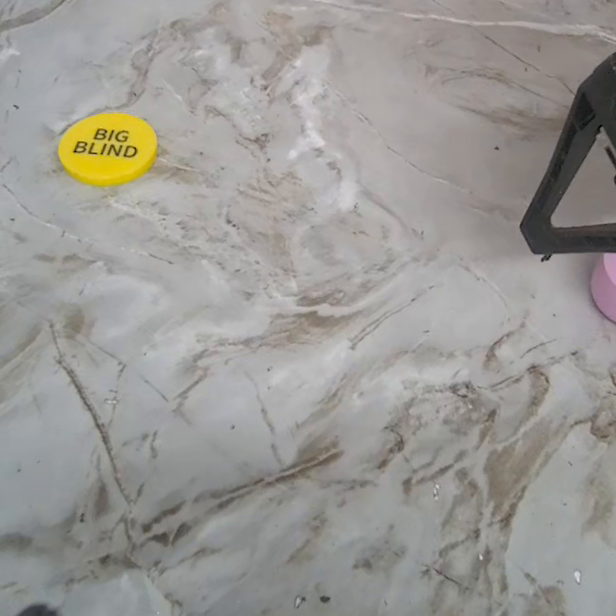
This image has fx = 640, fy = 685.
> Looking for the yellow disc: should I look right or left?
Left
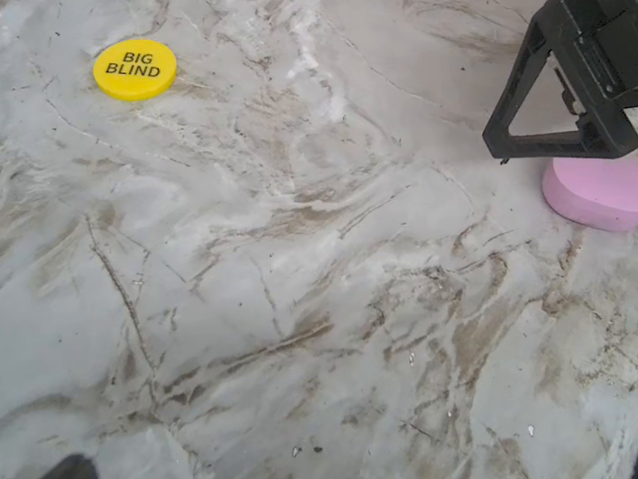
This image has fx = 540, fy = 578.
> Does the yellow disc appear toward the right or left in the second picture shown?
Left
